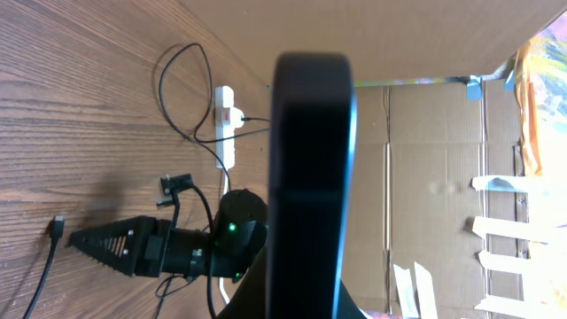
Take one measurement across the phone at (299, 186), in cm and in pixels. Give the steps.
True size ≈ 1.4 cm
Edge pixels: (269, 185), (349, 188)
Size in the image = √((349 − 269)² + (188 − 185)²) = 80 px
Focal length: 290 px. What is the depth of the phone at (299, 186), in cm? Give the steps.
Depth = focal length × true size ÷ size in the image = 290 × 1.4 ÷ 80 = 5.1 cm
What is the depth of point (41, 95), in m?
0.328
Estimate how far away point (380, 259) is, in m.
1.042
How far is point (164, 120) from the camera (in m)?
0.533
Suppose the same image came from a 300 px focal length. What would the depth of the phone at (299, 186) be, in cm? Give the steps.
Depth = focal length × true size ÷ size in the image = 300 × 1.4 ÷ 80 = 5.2 cm
